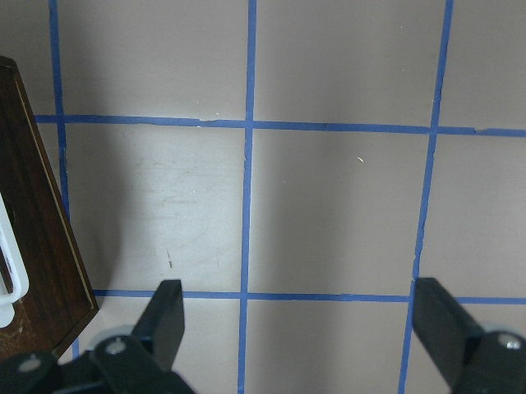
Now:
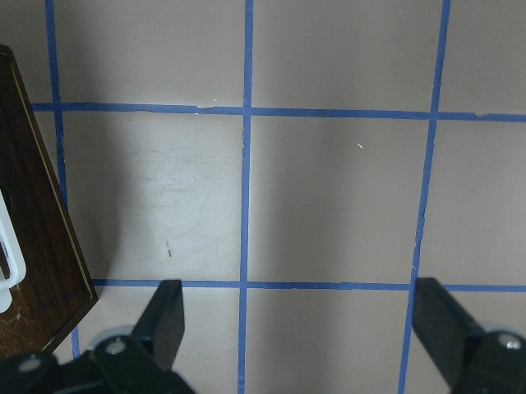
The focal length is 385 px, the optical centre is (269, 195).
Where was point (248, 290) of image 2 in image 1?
[249, 301]
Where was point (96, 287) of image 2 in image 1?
[97, 298]
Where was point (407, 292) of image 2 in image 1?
[406, 304]
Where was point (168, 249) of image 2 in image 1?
[169, 260]
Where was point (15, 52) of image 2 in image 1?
[19, 64]
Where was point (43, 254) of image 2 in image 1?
[45, 266]
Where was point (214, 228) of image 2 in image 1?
[215, 240]
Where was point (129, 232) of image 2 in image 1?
[130, 243]
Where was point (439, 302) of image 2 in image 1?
on the gripper
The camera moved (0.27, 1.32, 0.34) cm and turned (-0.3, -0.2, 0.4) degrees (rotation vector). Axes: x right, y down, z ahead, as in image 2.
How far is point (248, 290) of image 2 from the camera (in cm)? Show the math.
Match in image 1: (249, 301)
Lens distortion: small
With the camera's turn undone = (249, 301) rotated by (0.3, 0.2, -0.4) degrees = (251, 299)
Shift in y = 299 - 290 = 9 px, too small to triangulate
Depth by eye ≈ 53.7 cm
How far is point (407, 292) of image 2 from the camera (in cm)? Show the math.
Match in image 1: (406, 304)
Lens distortion: small
With the camera's turn undone = (406, 304) rotated by (0.3, 0.2, -0.4) degrees = (408, 301)
Shift in y = 301 - 292 = 9 px, too small to triangulate
Depth by eye ≈ 54.4 cm
